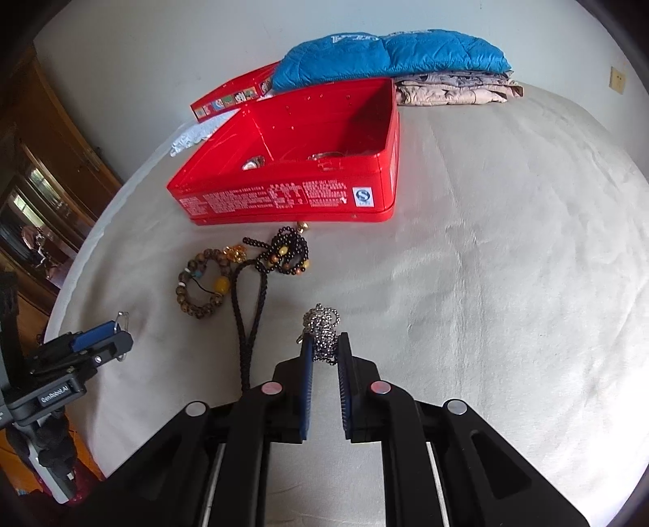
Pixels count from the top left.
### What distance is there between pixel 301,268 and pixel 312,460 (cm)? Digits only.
14.3

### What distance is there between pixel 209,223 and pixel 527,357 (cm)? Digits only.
34.0

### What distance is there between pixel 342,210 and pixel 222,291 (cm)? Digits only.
12.8

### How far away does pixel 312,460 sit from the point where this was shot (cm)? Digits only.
12.7

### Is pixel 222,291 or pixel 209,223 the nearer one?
pixel 222,291

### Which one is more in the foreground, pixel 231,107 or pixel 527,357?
pixel 527,357

